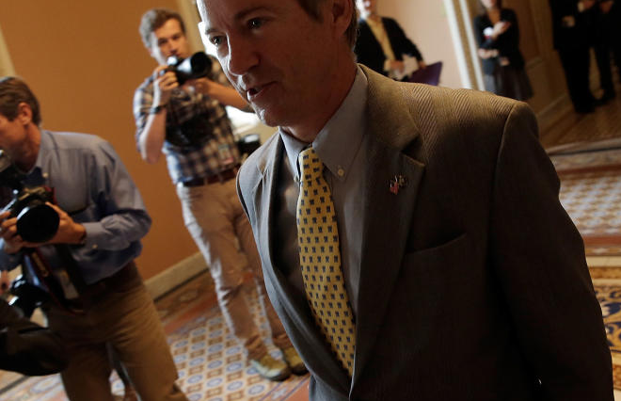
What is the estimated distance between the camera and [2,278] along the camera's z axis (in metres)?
2.33

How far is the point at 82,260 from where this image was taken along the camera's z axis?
2.09 meters

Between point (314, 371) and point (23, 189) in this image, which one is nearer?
point (314, 371)

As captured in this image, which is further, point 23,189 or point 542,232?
point 23,189

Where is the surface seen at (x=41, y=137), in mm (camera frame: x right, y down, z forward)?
(-882, -205, 2132)

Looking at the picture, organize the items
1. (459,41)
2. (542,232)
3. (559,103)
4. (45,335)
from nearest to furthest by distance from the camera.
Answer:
(542,232) < (45,335) < (459,41) < (559,103)

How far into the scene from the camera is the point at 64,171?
212 centimetres

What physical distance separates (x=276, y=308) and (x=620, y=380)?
1828mm

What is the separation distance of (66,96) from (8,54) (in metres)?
0.45

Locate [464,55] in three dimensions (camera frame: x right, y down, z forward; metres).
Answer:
(1.50, -1.43, 6.59)

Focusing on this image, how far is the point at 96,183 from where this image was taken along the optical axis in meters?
2.18

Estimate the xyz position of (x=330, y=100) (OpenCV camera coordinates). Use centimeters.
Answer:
(3, -14, 94)

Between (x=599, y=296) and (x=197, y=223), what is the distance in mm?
1849

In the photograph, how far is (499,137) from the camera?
2.69 ft

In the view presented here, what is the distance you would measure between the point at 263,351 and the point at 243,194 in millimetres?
2113

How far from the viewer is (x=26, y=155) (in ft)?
6.97

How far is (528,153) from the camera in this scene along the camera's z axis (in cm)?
82

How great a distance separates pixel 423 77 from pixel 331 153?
12.7 feet

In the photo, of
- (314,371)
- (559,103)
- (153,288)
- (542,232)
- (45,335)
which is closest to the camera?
(542,232)

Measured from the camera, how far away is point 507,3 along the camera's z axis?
7.24 meters

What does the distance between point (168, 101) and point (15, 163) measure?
939mm

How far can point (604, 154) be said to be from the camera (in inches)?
208

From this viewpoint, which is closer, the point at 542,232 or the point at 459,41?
the point at 542,232
